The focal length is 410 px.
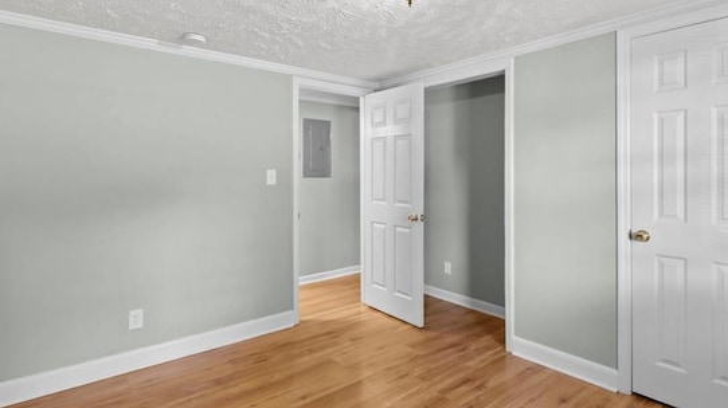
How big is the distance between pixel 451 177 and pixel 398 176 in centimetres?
83

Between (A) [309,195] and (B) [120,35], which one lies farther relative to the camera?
(A) [309,195]

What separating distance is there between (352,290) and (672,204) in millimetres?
3164

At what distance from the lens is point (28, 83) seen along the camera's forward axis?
7.80 feet

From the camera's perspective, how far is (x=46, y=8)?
7.28 feet

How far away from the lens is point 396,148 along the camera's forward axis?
141 inches

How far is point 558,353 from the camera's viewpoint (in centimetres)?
276

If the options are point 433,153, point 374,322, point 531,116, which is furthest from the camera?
point 433,153

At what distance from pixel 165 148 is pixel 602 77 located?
291 cm

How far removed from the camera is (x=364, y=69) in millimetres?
3486

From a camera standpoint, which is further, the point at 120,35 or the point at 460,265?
the point at 460,265

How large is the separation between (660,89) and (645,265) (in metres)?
1.00

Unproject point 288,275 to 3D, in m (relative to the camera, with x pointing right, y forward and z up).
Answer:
(-0.65, 3.52, -0.62)

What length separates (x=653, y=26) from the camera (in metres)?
2.26

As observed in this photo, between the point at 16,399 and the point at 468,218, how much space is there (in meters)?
3.60

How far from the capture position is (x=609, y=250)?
2503mm

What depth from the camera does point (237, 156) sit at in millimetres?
3202

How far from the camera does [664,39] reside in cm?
224

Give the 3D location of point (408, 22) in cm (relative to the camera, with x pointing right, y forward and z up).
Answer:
(27, 239, 108)

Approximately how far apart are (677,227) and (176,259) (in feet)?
10.3

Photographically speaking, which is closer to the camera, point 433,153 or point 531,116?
point 531,116

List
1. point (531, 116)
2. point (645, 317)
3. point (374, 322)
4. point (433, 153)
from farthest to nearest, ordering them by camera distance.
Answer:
point (433, 153), point (374, 322), point (531, 116), point (645, 317)

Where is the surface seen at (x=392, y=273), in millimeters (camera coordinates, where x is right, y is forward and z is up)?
(265, 3714, -627)
